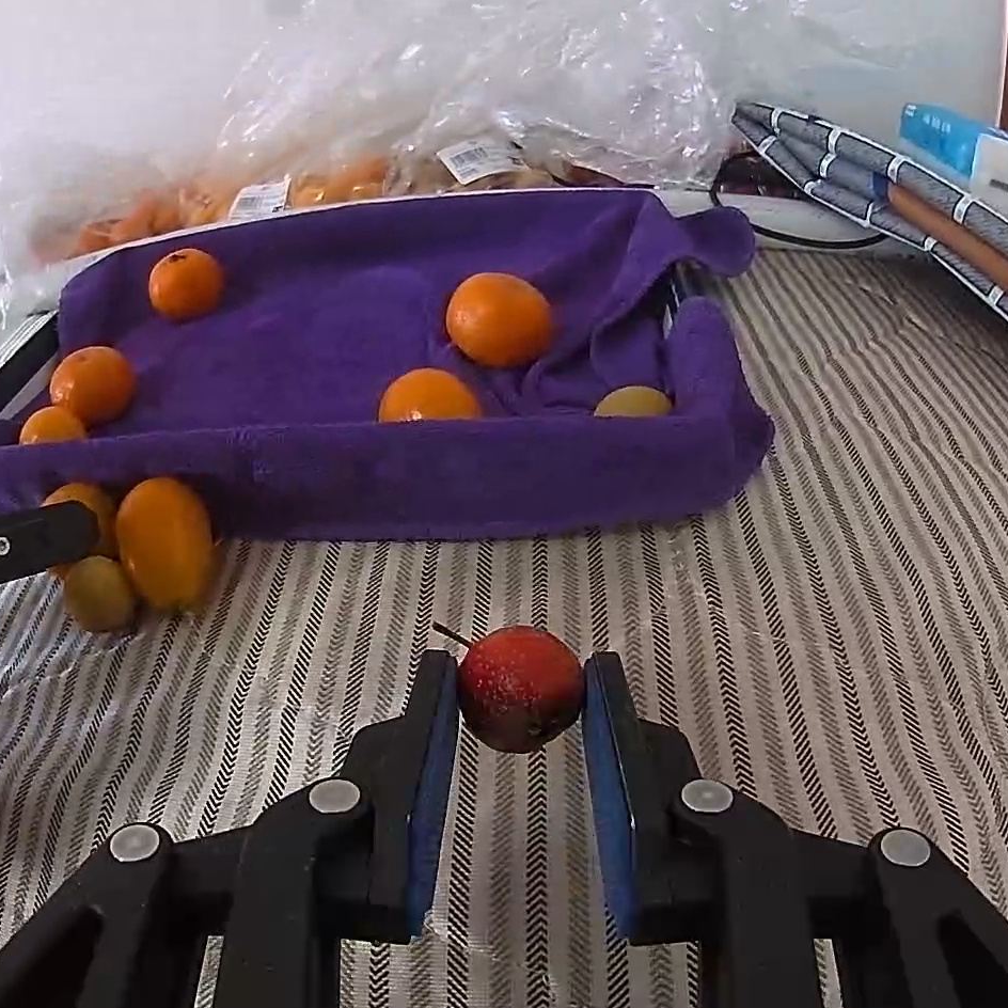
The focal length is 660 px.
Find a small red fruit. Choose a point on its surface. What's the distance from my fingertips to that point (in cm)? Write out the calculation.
Where the fingertips would meet: at (524, 684), depth ≈ 12.9 cm
Small red fruit: at (521, 680), depth ≈ 11.2 cm
Forward = object depth − fingertip depth = 11.2 − 12.9 = -1.7 cm
Right of the fingertips ≈ -0.1 cm
Down from the fingertips ≈ -0.6 cm
Distance = √(forward² + right² + down²) = √((-1.7)² + (-0.1)² + (-0.6)²) = 1.8 cm
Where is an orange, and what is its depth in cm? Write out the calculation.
Position in the image: (498, 318)
Edges: (445, 320), (553, 320)
Size in the image = 553 − 445 = 108 px
Actual size ≈ 4.1 cm
Depth = focal length × actual size ÷ size in the image = 660 × 4.1 ÷ 108 = 25.1 cm
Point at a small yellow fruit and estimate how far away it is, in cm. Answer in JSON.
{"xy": [100, 603], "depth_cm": 17.1}
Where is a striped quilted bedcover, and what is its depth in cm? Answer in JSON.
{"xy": [948, 617], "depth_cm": 16.0}
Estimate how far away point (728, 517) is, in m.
0.197
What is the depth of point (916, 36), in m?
0.378
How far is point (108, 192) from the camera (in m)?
0.398
